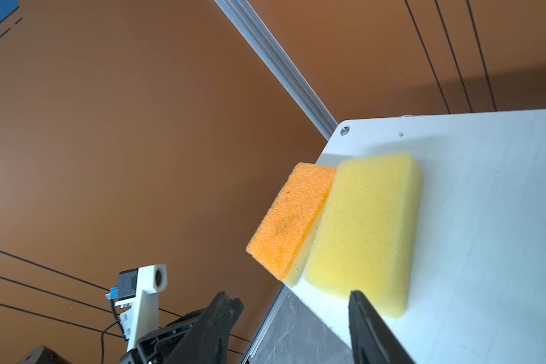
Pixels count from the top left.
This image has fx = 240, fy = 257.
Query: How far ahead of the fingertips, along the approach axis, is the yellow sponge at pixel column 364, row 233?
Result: Only counting the approach direction, the yellow sponge at pixel column 364, row 233 is forward of the fingertip plane by 7.5 cm.
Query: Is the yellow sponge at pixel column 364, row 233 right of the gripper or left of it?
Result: To bring the tool in line with the yellow sponge at pixel column 364, row 233, nudge it right.
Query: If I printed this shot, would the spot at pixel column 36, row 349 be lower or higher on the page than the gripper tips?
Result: The spot at pixel column 36, row 349 is lower in the shot.
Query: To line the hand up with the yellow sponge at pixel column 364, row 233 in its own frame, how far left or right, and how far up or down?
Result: Aligning the claw with the yellow sponge at pixel column 364, row 233 in the gripper's own frame takes 5.8 cm to the right and 3.3 cm down.
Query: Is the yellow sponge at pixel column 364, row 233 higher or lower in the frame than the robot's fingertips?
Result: In the frame, the yellow sponge at pixel column 364, row 233 appears higher than the robot's fingertips.
